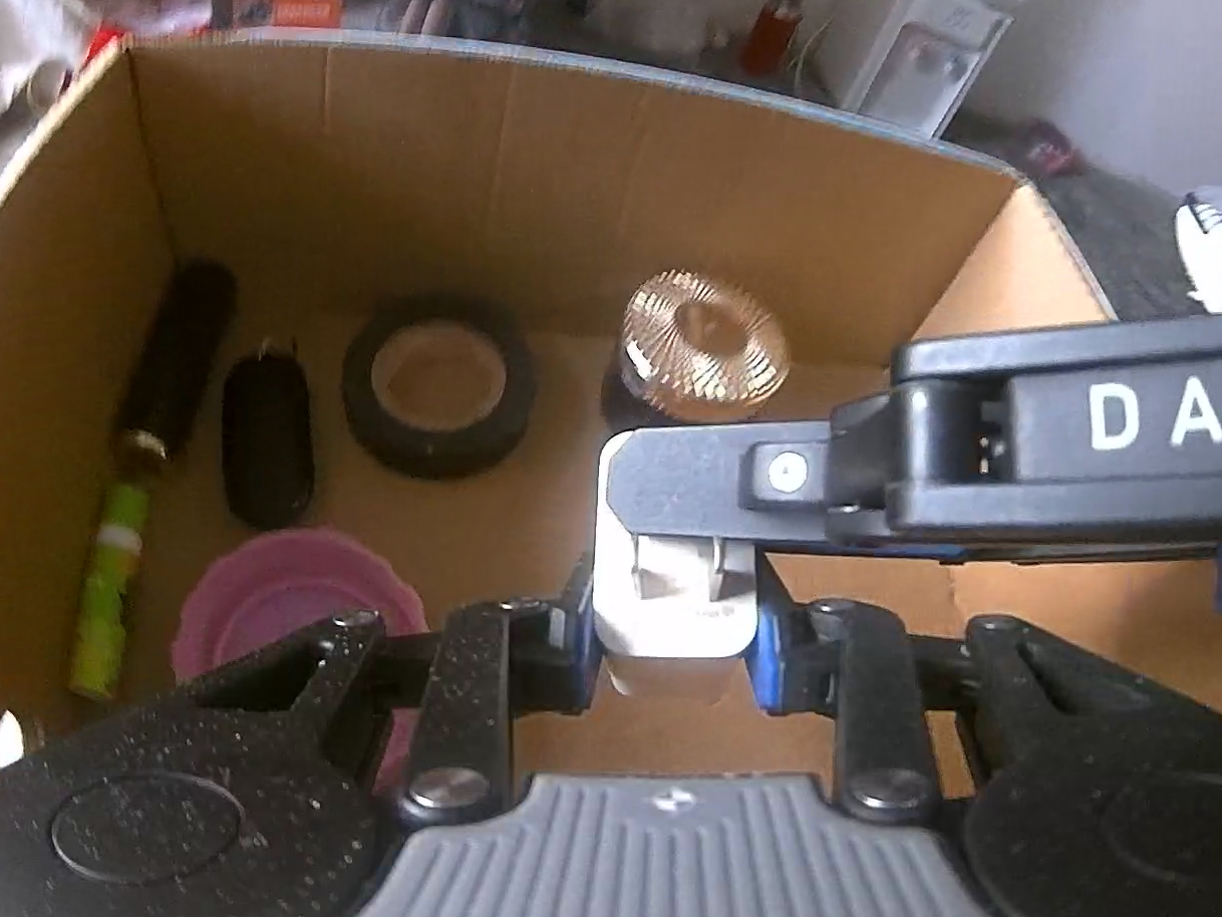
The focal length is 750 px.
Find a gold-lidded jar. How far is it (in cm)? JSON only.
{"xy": [701, 355], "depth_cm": 24.2}
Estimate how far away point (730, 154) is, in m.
0.235
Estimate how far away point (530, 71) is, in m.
0.204
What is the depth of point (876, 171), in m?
0.243
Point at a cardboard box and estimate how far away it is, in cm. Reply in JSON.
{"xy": [344, 174], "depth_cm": 21.9}
